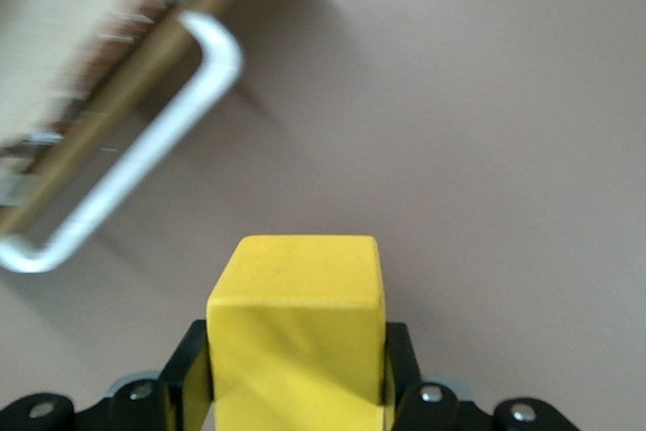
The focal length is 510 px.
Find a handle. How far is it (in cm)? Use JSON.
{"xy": [138, 166], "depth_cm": 23.2}
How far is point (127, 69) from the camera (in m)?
0.221
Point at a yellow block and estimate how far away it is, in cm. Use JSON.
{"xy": [296, 341], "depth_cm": 13.9}
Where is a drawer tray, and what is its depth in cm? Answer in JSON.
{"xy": [34, 8], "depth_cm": 27.4}
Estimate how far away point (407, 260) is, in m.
0.407
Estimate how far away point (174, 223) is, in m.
0.414
